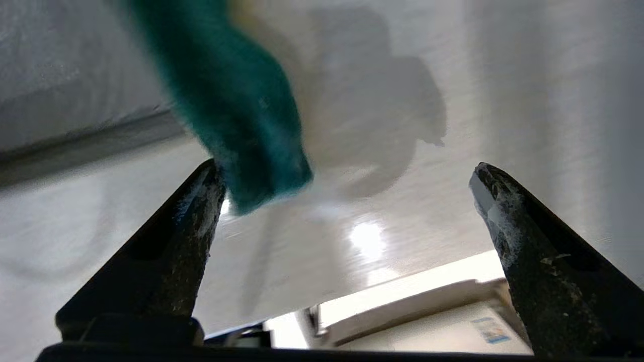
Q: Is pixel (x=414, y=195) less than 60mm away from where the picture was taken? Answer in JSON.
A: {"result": false}
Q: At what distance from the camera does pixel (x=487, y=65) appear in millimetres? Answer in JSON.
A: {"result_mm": 133}
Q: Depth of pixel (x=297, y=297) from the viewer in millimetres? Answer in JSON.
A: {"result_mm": 155}
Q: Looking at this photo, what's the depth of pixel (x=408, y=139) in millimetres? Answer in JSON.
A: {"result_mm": 139}
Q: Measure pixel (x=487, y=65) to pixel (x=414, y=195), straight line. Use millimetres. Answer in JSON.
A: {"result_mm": 63}
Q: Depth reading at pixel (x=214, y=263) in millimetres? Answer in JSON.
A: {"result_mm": 146}
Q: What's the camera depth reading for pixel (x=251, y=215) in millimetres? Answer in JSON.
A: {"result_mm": 142}
